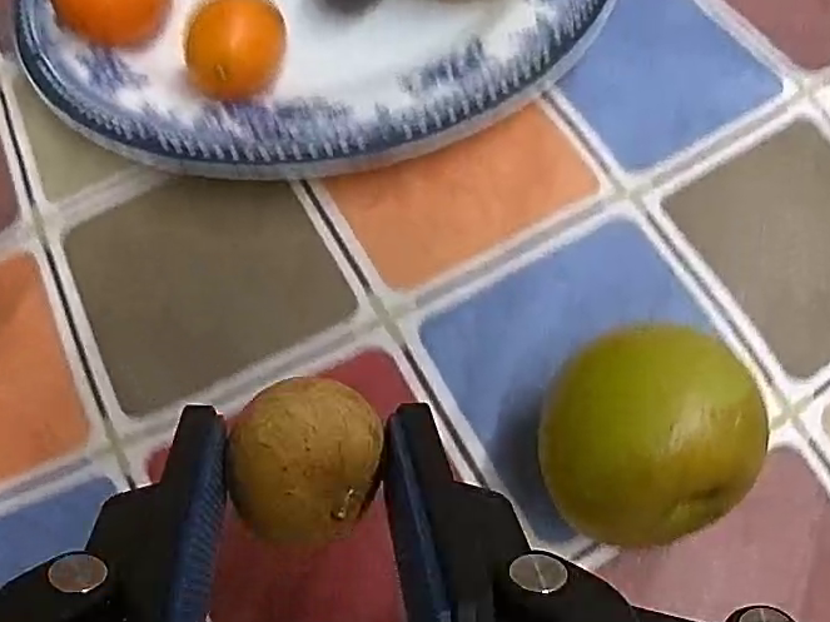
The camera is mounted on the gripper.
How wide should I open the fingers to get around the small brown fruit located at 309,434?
2.2cm

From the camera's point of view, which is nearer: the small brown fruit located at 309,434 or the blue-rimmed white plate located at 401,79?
The small brown fruit

